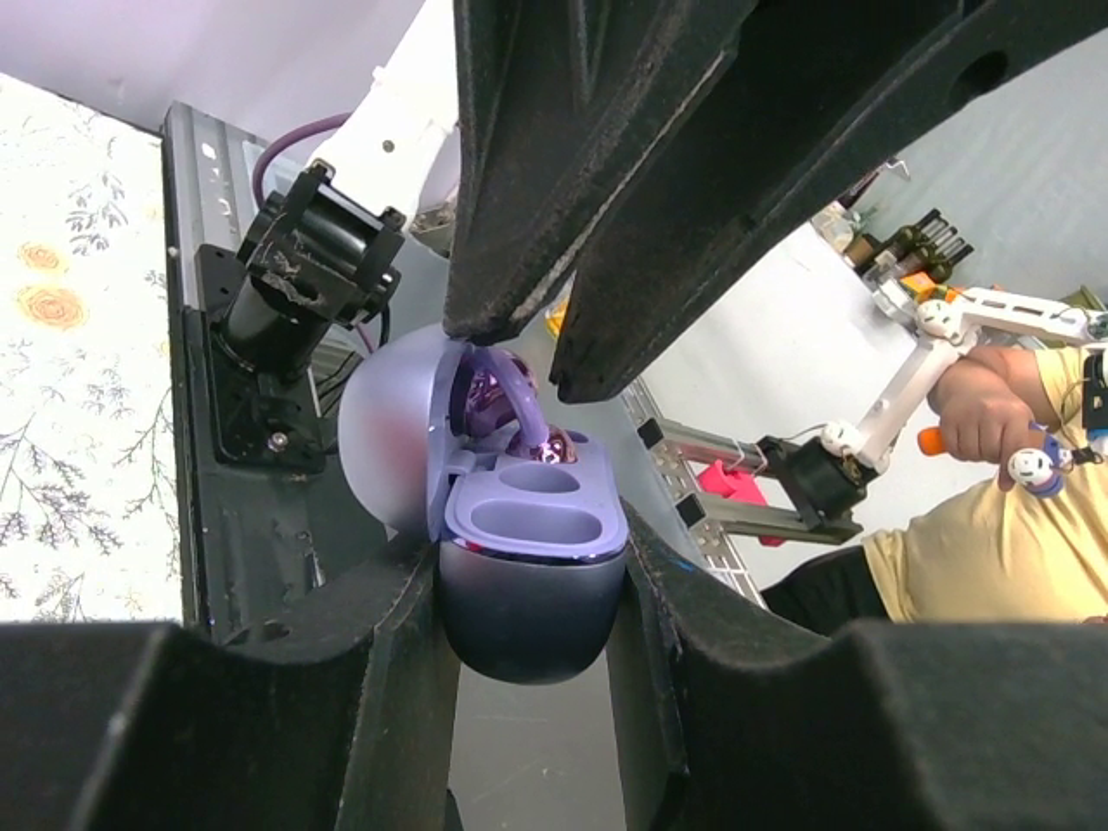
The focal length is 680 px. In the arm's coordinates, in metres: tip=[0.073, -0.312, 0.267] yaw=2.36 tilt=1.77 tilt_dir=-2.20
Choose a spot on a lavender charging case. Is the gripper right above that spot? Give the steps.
Lavender charging case: at (506, 613)
Spot straight below the gripper: (534, 503)
Gap right in the picture ≈ -0.019 m
Gap up in the picture ≈ -0.052 m
Picture right, in the arm's axes = (cos(yaw), sin(yaw)) = (cos(2.36), sin(2.36)) = (-0.710, 0.704)
Picture up, in the arm's axes = (-sin(yaw), cos(yaw)) = (-0.704, -0.710)
Move = gap right × picture right + gap up × picture up = -0.019 × (-0.710, 0.704) + (-0.052) × (-0.704, -0.710) = (0.050, 0.024) m
New position = tip + move = (0.073, -0.312) + (0.050, 0.024) = (0.123, -0.288) m
Distance to move = √(0.050² + 0.024²) = 0.055 m
Lined up (within 0.02 m)? 0.055 ≥ 0.02, so no
